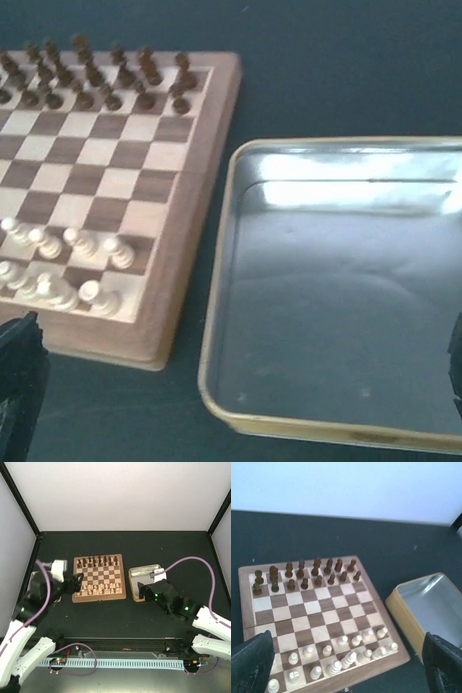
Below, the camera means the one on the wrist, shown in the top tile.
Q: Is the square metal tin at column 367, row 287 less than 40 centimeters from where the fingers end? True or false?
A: True.
